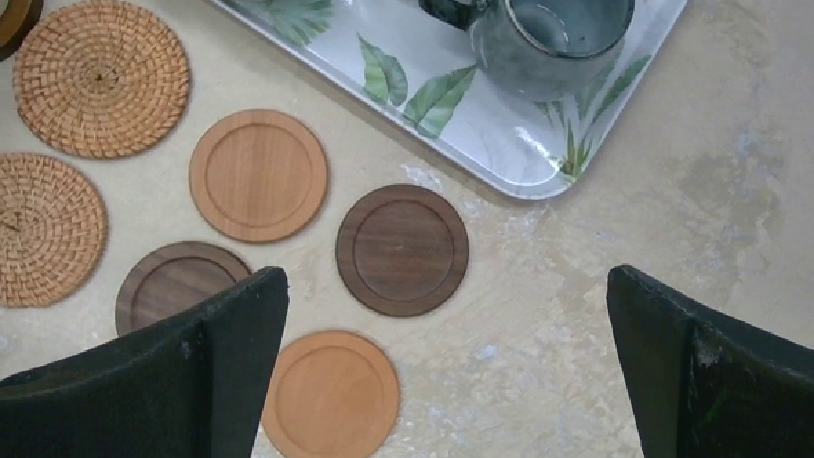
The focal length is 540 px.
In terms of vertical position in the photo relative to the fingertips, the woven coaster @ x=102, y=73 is further up.
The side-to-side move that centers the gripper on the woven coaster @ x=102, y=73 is 23 centimeters to the left.
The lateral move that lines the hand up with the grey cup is 7 centimeters to the right.
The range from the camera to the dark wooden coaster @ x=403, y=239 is 37 centimeters.
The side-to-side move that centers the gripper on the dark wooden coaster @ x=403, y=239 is 3 centimeters to the left.
